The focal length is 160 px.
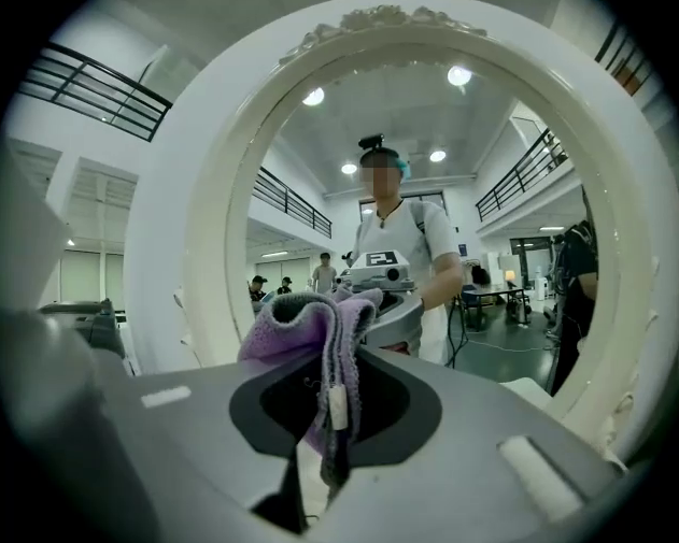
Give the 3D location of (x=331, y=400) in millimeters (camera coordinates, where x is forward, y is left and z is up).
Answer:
(80, 4, -74)

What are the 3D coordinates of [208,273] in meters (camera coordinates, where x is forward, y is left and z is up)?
(0.160, 0.152, -0.003)

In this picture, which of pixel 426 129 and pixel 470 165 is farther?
pixel 470 165

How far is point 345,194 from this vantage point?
6374 mm

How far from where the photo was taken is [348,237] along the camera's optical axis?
20.677ft

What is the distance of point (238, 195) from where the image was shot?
182 mm

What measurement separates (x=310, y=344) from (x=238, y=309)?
5.08 inches

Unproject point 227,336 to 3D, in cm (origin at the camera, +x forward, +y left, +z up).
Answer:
(15.6, 12.6, -7.3)

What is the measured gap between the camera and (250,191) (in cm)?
19.4

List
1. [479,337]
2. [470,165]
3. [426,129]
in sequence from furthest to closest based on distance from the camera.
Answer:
[470,165] → [426,129] → [479,337]

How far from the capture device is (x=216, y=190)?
16.4cm

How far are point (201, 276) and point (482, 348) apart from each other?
3.227 meters

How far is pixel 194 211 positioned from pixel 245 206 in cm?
7.1

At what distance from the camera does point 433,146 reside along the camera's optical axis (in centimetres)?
391.5

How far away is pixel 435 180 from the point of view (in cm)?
515.4

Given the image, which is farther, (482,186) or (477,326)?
(482,186)

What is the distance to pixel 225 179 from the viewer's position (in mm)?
165

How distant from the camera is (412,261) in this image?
55.6cm

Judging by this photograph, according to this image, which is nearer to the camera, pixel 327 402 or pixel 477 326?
pixel 327 402

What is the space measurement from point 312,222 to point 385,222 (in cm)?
501.7

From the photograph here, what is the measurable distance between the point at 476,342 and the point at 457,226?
452.8cm

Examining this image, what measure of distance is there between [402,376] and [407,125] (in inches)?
216.84

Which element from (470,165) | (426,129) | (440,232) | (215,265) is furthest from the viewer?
(470,165)
